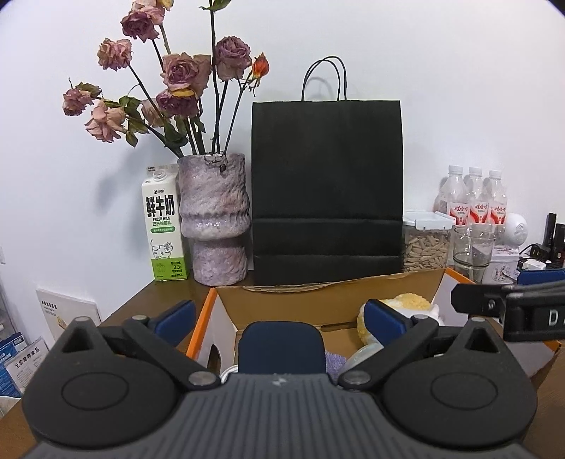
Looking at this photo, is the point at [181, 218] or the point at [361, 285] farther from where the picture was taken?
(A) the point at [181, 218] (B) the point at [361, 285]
(A)

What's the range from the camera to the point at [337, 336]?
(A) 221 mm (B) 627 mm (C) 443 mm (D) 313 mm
(D)

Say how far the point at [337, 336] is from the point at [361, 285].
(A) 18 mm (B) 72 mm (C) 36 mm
(B)

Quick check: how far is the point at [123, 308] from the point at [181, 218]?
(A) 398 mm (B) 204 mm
(B)

